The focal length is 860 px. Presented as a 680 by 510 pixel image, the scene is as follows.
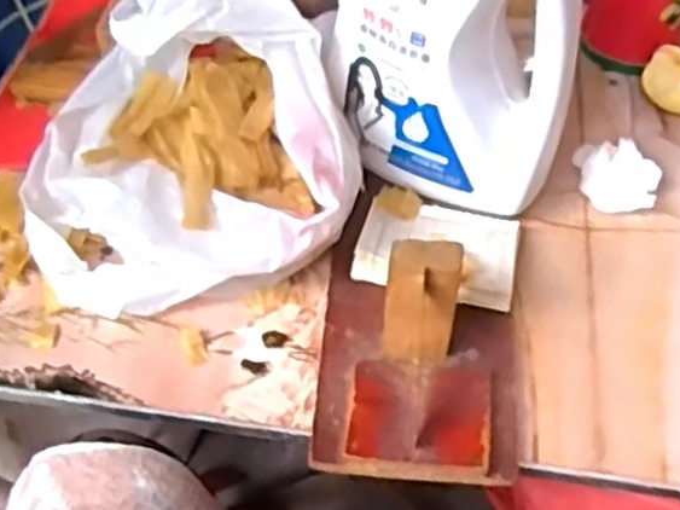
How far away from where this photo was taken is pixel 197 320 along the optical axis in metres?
0.563

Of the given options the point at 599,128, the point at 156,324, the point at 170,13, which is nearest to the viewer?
the point at 170,13

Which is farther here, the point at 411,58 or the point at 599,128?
the point at 599,128

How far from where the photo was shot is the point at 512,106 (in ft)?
1.868

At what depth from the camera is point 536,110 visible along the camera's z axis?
54.2 centimetres

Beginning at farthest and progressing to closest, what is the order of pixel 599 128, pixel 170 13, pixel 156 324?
1. pixel 599 128
2. pixel 156 324
3. pixel 170 13

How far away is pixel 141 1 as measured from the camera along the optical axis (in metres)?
0.522

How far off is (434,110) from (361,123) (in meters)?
0.059

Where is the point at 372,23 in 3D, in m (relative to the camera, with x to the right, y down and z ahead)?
(0.020, -0.141, 0.528)

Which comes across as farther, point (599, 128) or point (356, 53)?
point (599, 128)

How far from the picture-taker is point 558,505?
874 millimetres

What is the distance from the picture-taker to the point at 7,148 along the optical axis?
685 millimetres

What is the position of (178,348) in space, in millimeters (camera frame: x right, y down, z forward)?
(-104, 60, 555)

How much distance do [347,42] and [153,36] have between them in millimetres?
125

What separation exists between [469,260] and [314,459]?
0.160 m

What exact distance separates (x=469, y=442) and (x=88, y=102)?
1.153ft

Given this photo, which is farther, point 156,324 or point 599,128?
point 599,128

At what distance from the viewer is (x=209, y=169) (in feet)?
1.806

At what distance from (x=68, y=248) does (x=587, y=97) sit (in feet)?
1.373

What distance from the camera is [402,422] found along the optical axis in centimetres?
48.7

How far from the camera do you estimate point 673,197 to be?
25.06 inches

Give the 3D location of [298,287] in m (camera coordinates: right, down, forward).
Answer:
(-0.028, 0.021, 0.580)

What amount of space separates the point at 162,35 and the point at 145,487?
0.869 ft
